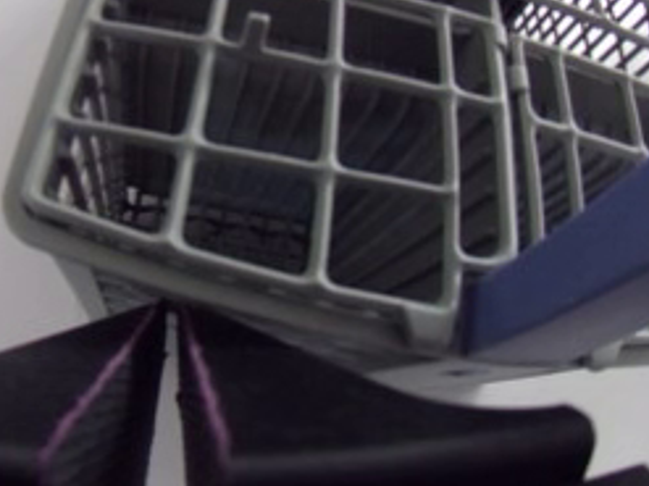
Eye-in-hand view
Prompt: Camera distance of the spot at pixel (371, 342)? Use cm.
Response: 10.2 centimeters.

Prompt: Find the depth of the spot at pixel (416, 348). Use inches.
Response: Depth: 4.1 inches.

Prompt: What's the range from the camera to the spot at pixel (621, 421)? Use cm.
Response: It's about 22.7 centimeters away.

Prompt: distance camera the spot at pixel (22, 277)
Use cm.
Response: It's roughly 17.6 centimeters from the lens.

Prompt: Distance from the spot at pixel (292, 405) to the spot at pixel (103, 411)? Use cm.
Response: Roughly 2.2 centimeters.

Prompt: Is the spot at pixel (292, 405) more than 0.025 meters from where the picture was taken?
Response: yes

